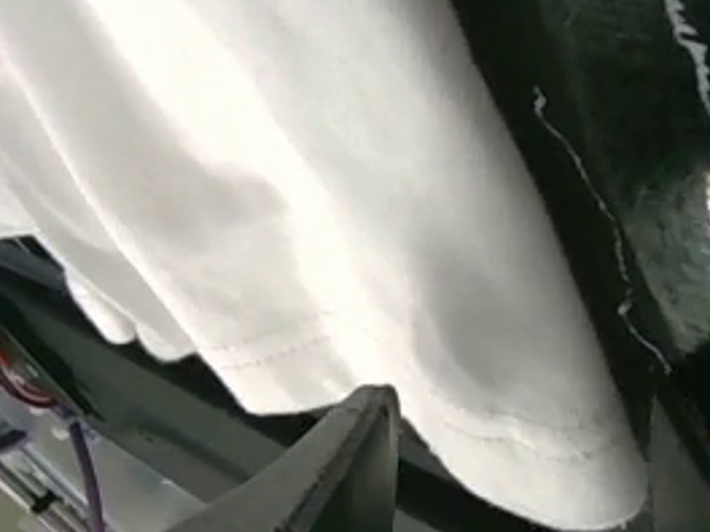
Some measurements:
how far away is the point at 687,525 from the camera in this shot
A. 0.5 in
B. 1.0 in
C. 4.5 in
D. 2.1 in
C. 4.5 in
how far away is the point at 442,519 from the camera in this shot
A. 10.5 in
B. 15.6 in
A. 10.5 in
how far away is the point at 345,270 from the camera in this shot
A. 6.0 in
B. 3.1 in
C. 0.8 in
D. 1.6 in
A. 6.0 in
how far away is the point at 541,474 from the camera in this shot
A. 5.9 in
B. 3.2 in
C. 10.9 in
A. 5.9 in
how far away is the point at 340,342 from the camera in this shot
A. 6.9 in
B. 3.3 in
A. 6.9 in
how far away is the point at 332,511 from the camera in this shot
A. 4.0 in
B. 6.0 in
A. 4.0 in
